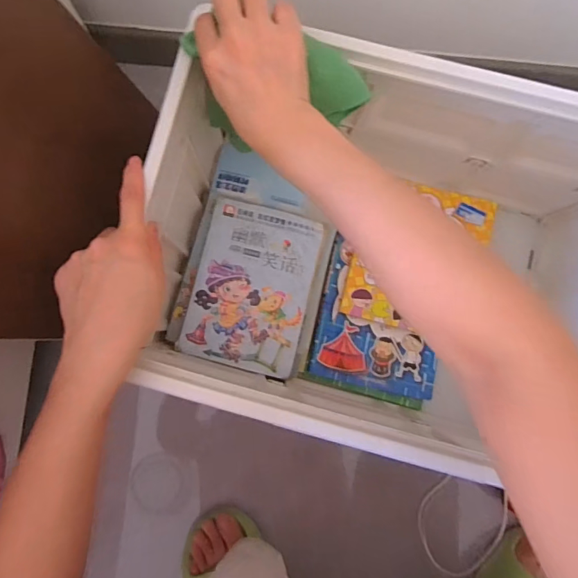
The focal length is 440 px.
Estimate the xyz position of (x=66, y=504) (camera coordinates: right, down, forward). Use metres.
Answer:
(-0.155, 0.150, 0.299)

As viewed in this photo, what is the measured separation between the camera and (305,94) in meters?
0.349

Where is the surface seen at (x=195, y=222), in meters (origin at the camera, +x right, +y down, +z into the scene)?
(-0.126, -0.090, 0.570)

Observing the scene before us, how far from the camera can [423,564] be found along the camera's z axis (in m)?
0.619

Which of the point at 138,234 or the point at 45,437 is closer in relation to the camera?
the point at 45,437

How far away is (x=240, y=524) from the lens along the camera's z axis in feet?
1.966

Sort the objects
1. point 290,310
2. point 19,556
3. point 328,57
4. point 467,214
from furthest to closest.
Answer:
point 467,214 → point 290,310 → point 328,57 → point 19,556

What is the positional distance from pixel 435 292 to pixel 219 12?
26.2 cm

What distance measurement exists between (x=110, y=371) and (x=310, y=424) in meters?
0.166

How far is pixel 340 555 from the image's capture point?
64.9 cm

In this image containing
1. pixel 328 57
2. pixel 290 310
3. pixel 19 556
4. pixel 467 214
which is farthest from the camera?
pixel 467 214

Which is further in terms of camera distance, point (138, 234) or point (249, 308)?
point (249, 308)

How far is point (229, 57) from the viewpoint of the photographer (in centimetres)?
32.2

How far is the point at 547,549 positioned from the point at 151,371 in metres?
0.272

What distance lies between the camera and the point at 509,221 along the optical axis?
707 mm

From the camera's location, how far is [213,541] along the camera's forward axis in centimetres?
58.0

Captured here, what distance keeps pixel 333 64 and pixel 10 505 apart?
0.415 meters

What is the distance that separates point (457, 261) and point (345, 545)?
536 millimetres

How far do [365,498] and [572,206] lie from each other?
0.491m

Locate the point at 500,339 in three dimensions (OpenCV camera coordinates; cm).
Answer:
(11.9, 2.8, 26.0)

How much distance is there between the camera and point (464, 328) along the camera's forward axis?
0.274 meters

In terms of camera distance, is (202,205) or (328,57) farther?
(202,205)

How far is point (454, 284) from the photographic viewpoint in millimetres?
276
